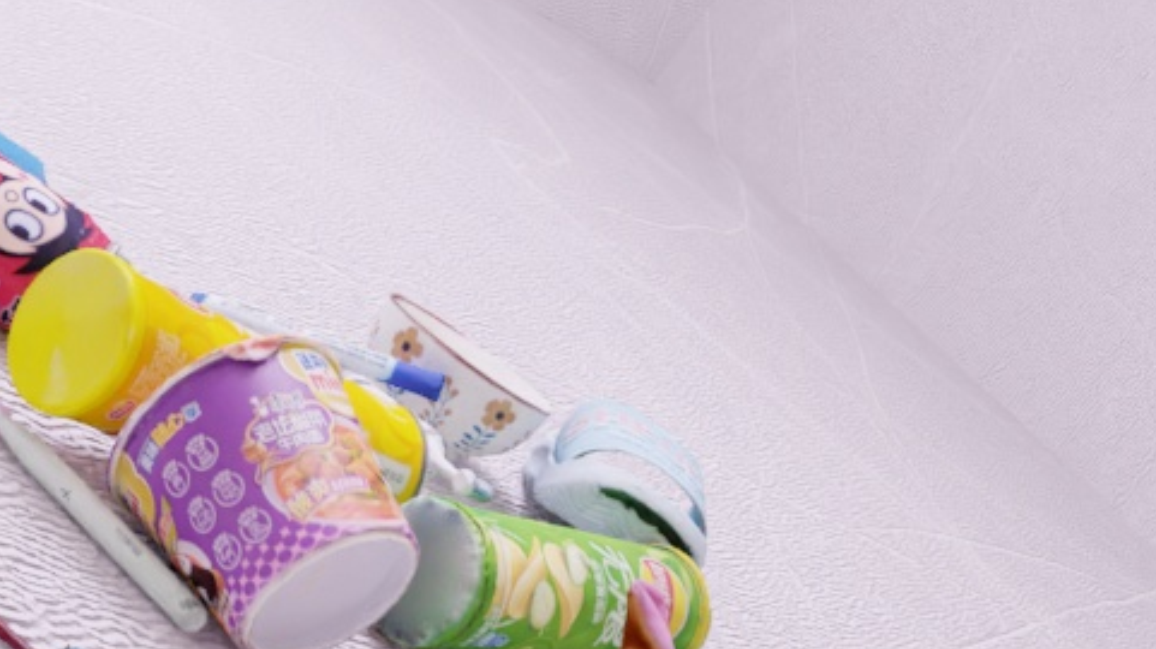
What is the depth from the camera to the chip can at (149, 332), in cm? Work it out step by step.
Edge pixels: (12, 316), (424, 440)
True size across the line of sight ~ 19.2 cm
Apparent size = sqrt((424 - 12)**2 + (440 - 316)**2) = 430 px
Focal length ~ 2210 px
Depth = focal length * true size / apparent size = 2210 * 19.2 / 430 = 98.7 cm
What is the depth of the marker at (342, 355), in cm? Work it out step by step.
Edge pixels: (185, 299), (445, 389)
True size across the line of sight ~ 14.9 cm
Apparent size = sqrt((445 - 185)**2 + (389 - 299)**2) = 275 px
Depth = focal length * true size / apparent size = 2210 * 14.9 / 275 = 119.7 cm
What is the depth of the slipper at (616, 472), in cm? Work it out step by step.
Edge pixels: (530, 447), (706, 496)
True size across the line of sight ~ 10.6 cm
Apparent size = sqrt((706 - 530)**2 + (496 - 447)**2) = 183 px
Depth = focal length * true size / apparent size = 2210 * 10.6 / 183 = 128.0 cm
